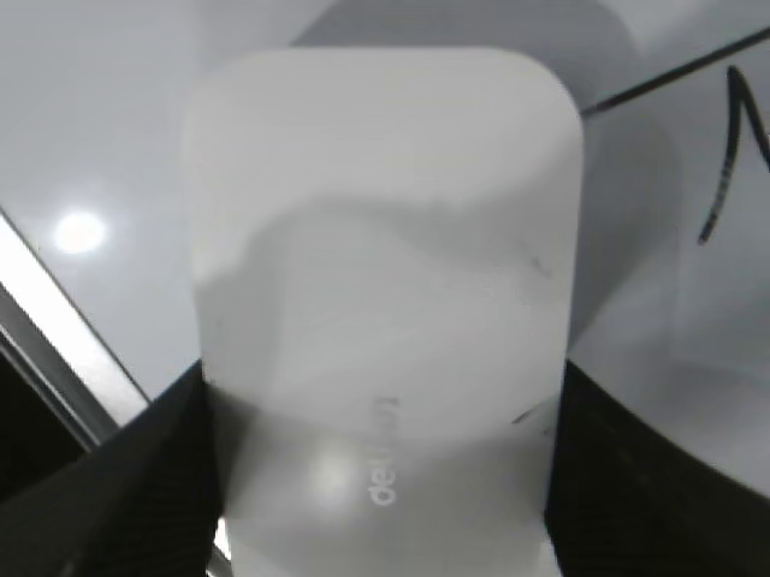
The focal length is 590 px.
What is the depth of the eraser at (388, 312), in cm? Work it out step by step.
Real span ~ 5.9 cm
Edges: (197, 312), (569, 312)
Apparent span = 569 - 197 = 372 px
Distance from the camera = focal length * real span / apparent span = 590 * 5.9 / 372 = 9.4 cm
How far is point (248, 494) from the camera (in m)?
0.104
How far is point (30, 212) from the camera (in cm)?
13.2
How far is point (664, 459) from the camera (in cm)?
7.8
